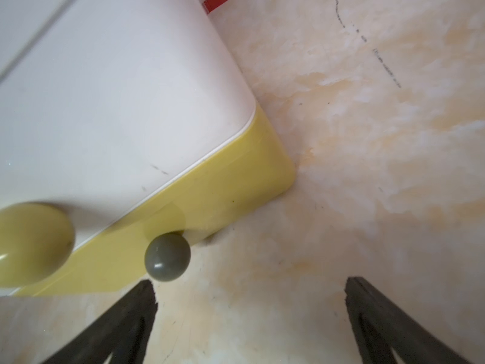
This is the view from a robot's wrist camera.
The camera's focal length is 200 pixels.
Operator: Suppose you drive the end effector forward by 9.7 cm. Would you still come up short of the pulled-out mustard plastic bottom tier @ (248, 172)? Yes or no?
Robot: No.
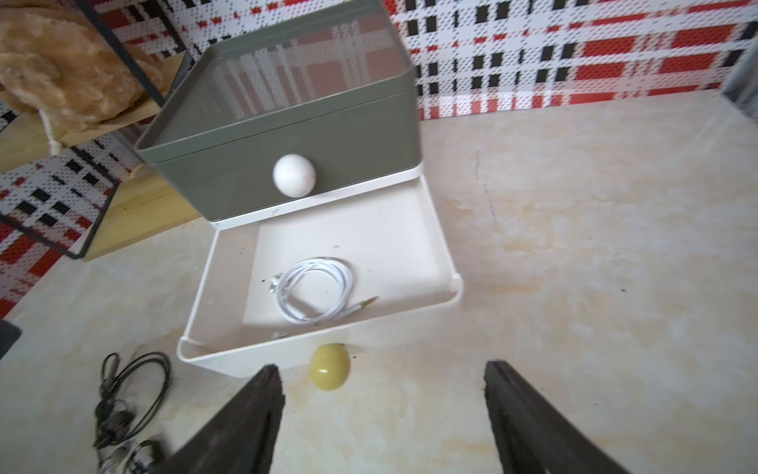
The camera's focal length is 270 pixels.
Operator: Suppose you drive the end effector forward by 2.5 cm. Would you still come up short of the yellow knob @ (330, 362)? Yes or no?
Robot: Yes.
